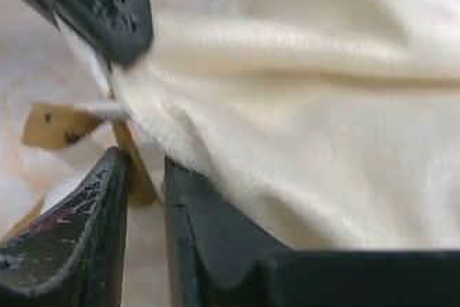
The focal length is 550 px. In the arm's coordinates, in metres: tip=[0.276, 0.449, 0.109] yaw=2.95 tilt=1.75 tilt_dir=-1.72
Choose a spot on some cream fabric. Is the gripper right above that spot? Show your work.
Cream fabric: pixel (372, 109)
Spot straight below the gripper: (149, 159)
Error right in the picture ~ 0.039 m
Error up in the picture ~ -0.017 m (as if seen from straight overhead; perspective puts the point's pixel above the landing spot)
Picture right, in the arm's axes = (cos(yaw), sin(yaw)) = (cos(2.95), sin(2.95)) = (-0.982, 0.190)
Picture up, in the arm's axes = (-sin(yaw), cos(yaw)) = (-0.190, -0.982)
Move = error right * picture right + error up * picture up = 0.039 * (-0.982, 0.190) + (-0.017) * (-0.190, -0.982) = (-0.035, 0.024) m
Target = tip + move = (0.276, 0.449) + (-0.035, 0.024) = (0.241, 0.473) m
Distance to move = sqrt((-0.035)**2 + 0.024**2) = 0.042 m
Lined up (within 0.02 m)? 0.042 >= 0.02, so no
